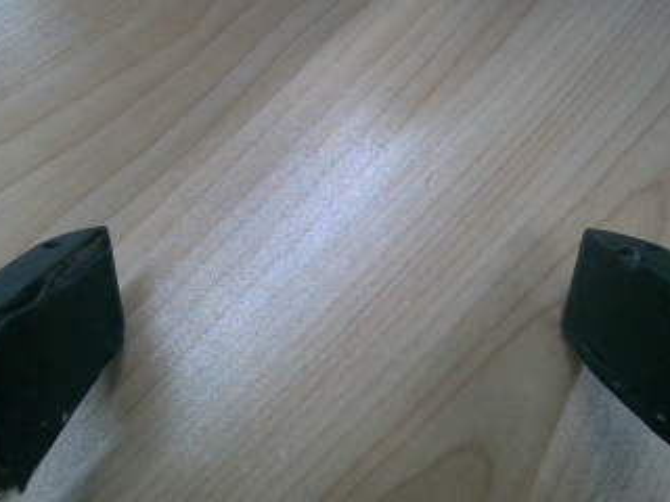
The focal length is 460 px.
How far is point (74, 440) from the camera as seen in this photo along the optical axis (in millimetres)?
86

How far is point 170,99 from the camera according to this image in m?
0.119

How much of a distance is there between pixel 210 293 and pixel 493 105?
0.293 ft

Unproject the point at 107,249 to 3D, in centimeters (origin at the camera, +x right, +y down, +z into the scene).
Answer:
(-4.0, 0.0, 7.8)

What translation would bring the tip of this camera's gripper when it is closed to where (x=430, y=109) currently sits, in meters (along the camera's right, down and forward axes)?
(0.026, -0.033, 0.015)

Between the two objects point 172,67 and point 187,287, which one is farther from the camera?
point 172,67

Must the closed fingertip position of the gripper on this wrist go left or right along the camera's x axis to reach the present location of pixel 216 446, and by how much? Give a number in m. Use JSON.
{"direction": "left", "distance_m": 0.023}

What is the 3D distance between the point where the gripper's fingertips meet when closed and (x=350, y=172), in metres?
0.017

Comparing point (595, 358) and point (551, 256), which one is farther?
point (551, 256)

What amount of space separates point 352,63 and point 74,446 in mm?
114

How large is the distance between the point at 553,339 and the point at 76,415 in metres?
0.101

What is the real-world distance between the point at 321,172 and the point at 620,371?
0.242ft

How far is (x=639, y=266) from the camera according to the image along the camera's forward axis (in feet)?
0.237

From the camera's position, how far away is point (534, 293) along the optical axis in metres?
0.104

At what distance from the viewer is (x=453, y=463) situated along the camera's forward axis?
89 millimetres

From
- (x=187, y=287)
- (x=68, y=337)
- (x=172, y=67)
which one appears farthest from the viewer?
(x=172, y=67)

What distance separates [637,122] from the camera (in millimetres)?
125

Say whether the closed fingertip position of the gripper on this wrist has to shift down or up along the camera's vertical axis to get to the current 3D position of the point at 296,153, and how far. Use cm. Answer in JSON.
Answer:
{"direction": "up", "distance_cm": 2.0}

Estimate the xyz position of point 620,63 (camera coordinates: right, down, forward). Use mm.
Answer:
(82, -54, 134)

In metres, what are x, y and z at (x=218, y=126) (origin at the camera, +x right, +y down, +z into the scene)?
(-0.030, -0.032, 0.117)

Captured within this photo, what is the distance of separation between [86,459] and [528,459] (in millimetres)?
86

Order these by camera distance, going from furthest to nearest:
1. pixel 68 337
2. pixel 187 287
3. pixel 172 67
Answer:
1. pixel 172 67
2. pixel 187 287
3. pixel 68 337

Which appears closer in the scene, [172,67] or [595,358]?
[595,358]

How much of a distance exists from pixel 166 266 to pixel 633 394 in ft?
0.302

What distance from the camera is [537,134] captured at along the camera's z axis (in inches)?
4.79

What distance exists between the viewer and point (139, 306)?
9.7cm

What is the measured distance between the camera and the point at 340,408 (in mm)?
92
